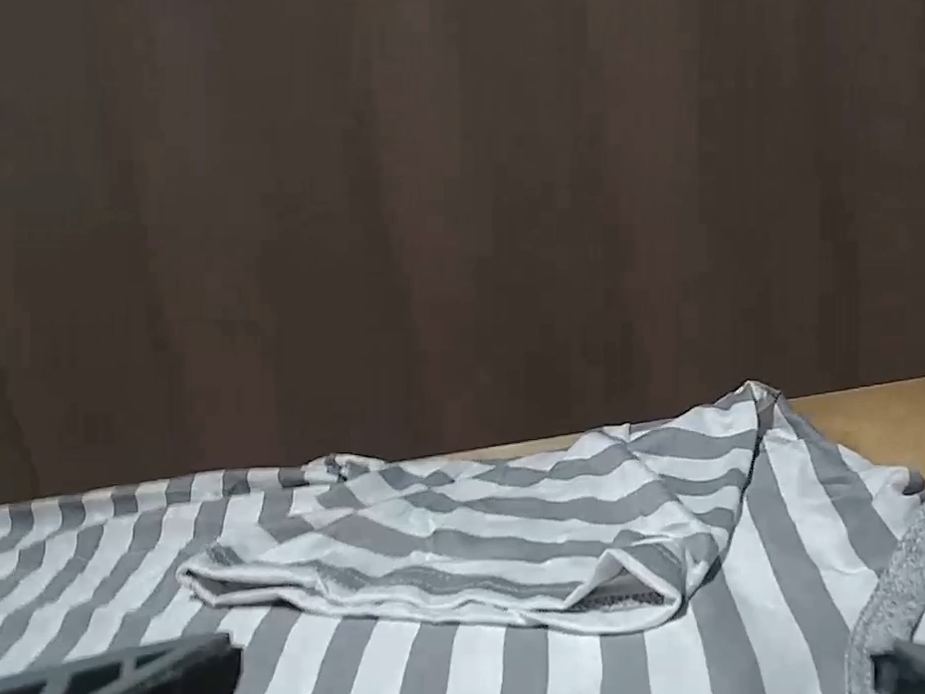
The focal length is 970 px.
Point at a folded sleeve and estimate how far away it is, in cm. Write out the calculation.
Location: (494, 538)
Edge pixels: (199, 596), (740, 500)
Span in the image = √((740 − 199)² + (596 − 500)²) = 549 px
Real span ≈ 21.4 cm
Depth = focal length × real span ÷ span in the image = 970 × 21.4 ÷ 549 = 37.8 cm
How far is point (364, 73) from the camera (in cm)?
93.3
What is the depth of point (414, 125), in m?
0.945
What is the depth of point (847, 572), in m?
0.308
